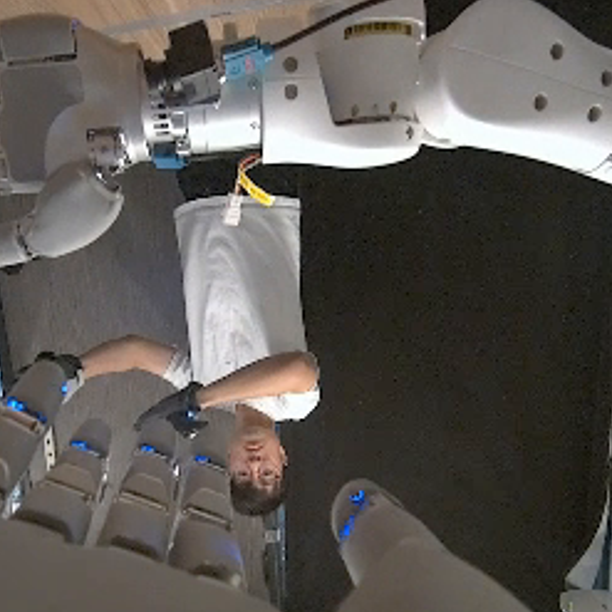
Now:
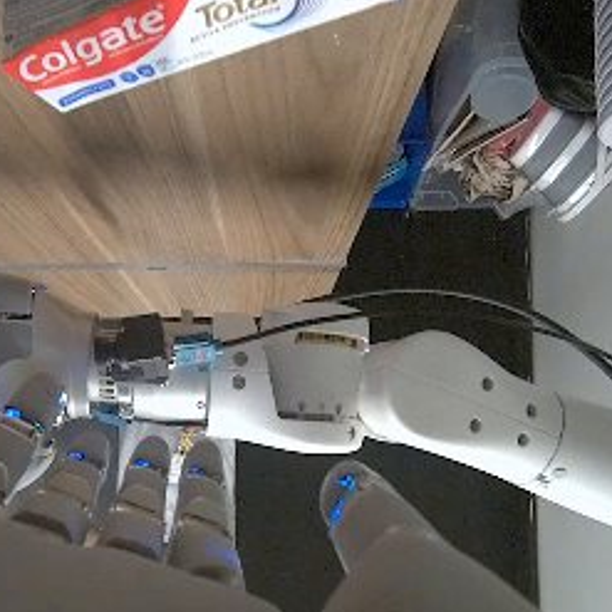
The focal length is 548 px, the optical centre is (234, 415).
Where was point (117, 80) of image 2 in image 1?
out of view
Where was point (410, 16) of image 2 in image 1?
out of view
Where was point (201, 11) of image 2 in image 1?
out of view
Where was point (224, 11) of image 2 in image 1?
out of view
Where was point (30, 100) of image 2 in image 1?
out of view
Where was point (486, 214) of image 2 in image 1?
out of view
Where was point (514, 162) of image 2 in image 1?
out of view
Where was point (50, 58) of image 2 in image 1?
out of view
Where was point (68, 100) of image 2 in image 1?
out of view
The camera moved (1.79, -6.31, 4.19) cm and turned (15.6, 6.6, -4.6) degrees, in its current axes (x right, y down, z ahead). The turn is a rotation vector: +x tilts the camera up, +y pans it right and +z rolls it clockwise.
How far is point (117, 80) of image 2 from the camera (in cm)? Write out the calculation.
Same point in image 1: out of view, so can't triangulate
Depth by eye ≈ 20.9 cm
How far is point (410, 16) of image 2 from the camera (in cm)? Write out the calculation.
Same point in image 1: out of view, so can't triangulate
Depth by eye ≈ 21.7 cm
